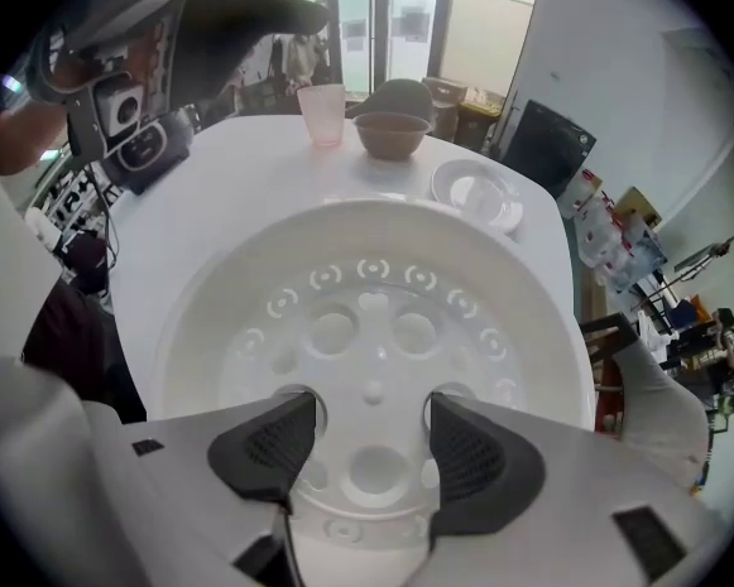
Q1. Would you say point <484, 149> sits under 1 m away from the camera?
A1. No

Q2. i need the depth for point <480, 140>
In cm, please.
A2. The camera is 198.1 cm from point <480, 140>.

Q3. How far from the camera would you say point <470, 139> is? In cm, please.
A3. The camera is 204.0 cm from point <470, 139>.

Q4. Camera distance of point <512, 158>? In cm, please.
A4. It's 149.1 cm away.

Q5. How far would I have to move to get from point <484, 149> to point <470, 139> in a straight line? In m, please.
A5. Close to 0.257 m.

